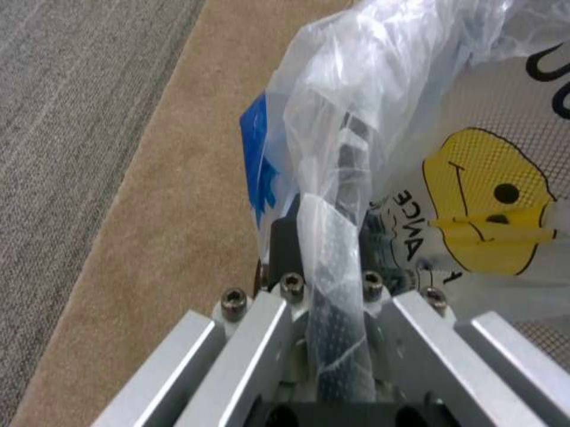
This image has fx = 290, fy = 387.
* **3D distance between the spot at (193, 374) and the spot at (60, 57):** 623 mm
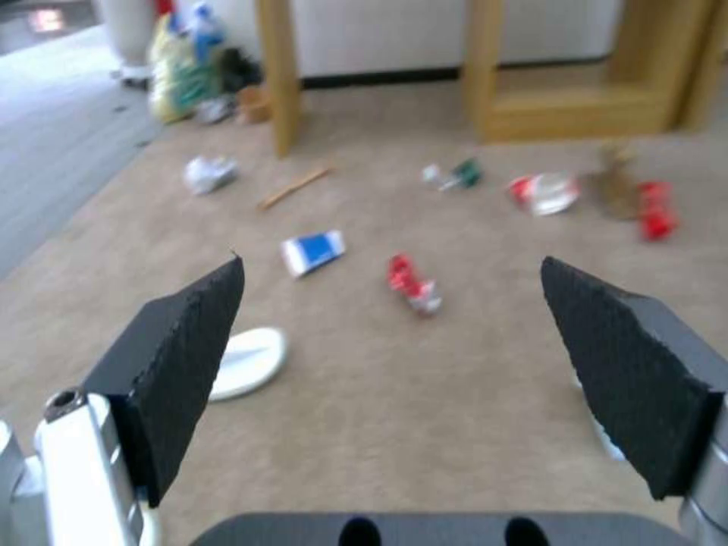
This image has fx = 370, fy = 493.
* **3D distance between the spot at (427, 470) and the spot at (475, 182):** 686 mm
